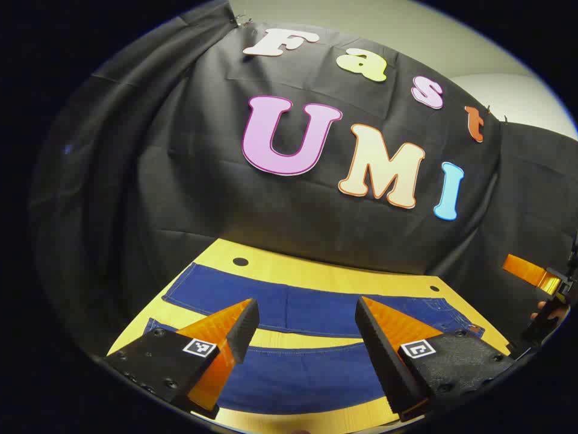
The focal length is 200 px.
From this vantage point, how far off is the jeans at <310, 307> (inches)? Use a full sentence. From where the picture was taken, the jeans at <310, 307> is about 17.4 in away.
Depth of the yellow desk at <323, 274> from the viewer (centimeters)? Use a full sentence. The distance between the lens and the yellow desk at <323, 274> is 64.0 cm.
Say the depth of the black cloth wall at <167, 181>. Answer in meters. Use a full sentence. Looking through the camera, the black cloth wall at <167, 181> is about 0.572 m away.
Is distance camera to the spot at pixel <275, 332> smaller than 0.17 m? no
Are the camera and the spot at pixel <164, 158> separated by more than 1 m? no
